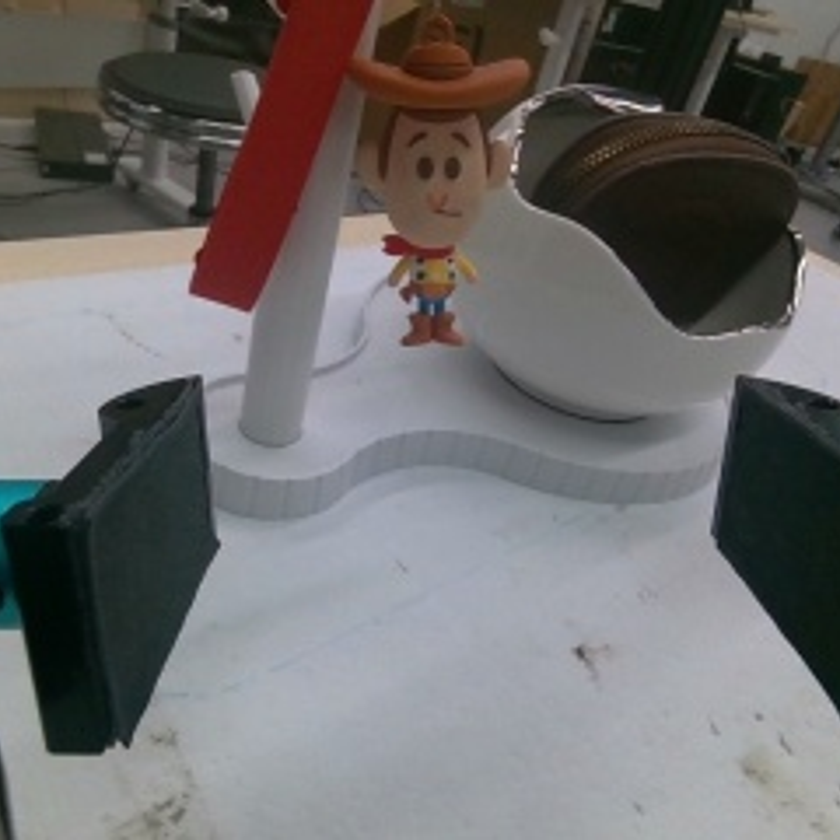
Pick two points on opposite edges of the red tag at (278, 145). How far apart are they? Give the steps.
True span ≈ 1.6 cm
Opposite edges: (247, 134), (313, 158)
Span in pixels = √((313 − 247)² + (158 − 134)²) = 70 px
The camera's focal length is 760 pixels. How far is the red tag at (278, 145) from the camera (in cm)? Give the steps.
Depth = focal length × true span / span in pixels = 760 × 1.6 / 70 = 17.4 cm
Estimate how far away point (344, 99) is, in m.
0.18
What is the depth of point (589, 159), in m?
0.27
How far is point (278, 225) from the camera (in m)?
0.18
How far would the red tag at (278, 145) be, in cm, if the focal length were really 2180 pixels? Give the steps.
Depth = focal length × true span / span in pixels = 2180 × 1.6 / 70 = 49.8 cm
